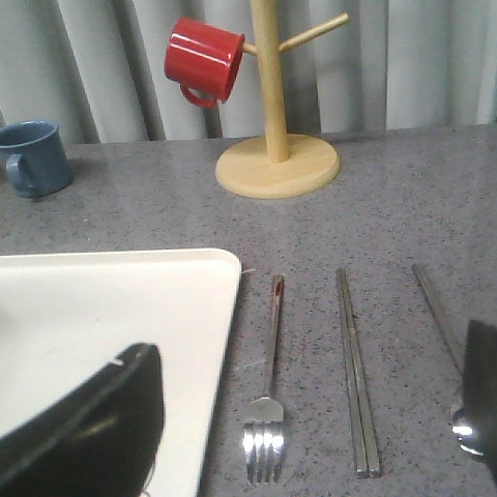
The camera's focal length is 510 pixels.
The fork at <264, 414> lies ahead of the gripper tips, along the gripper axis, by 17.3 centimeters.
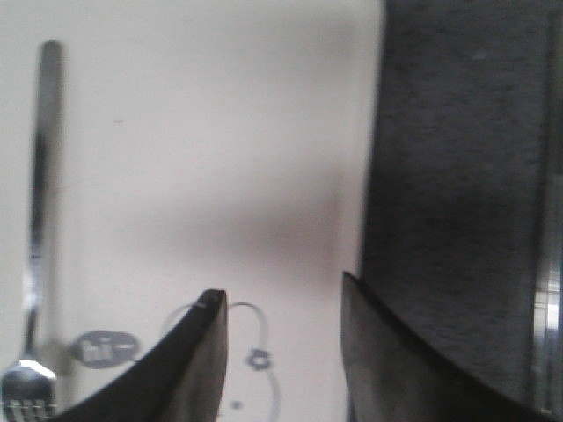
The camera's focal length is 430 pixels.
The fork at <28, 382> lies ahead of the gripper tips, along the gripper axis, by 4.9 centimeters.
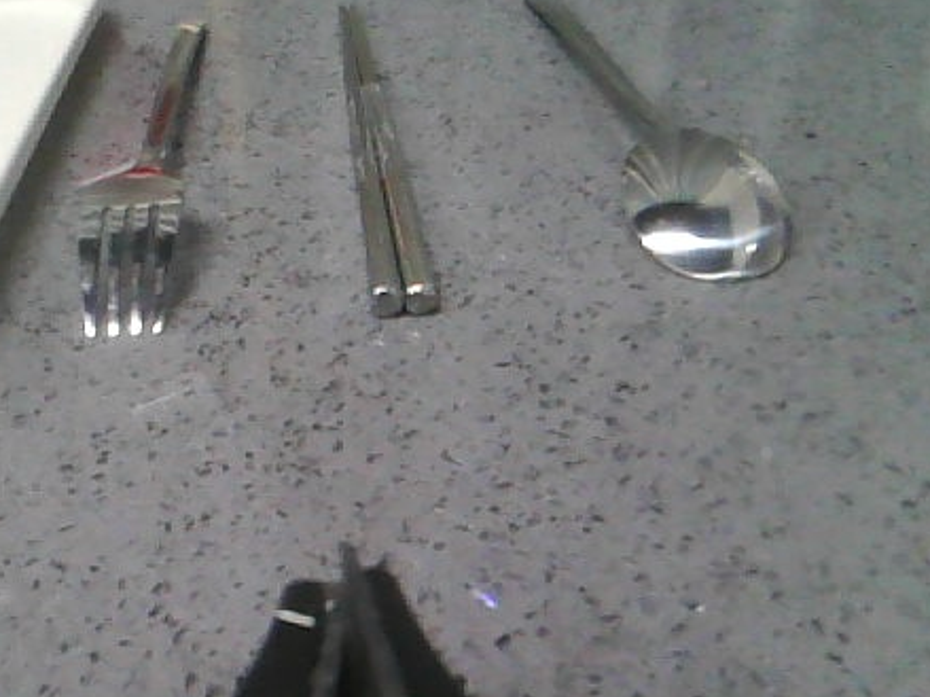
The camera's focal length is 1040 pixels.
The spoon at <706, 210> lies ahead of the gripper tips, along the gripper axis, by 14.6 centimeters.
